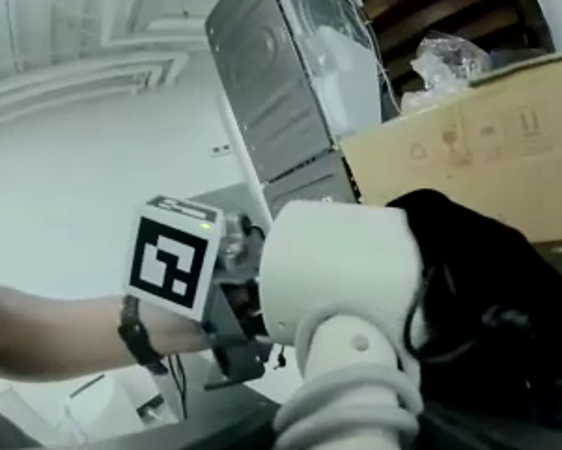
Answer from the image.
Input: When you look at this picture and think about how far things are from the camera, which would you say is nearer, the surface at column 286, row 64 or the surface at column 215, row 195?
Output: The surface at column 286, row 64 is closer.
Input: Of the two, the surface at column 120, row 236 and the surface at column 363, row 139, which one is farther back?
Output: The surface at column 120, row 236 is further away.
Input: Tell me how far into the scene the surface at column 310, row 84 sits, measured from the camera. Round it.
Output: It's 93 cm away.
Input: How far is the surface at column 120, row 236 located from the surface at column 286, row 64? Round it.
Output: About 192 cm, straight-line.
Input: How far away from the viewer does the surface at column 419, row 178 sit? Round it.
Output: Around 46 cm.
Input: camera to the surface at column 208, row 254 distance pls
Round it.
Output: Roughly 19 cm from the viewpoint.
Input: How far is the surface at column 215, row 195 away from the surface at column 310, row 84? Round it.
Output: That's roughly 188 cm.
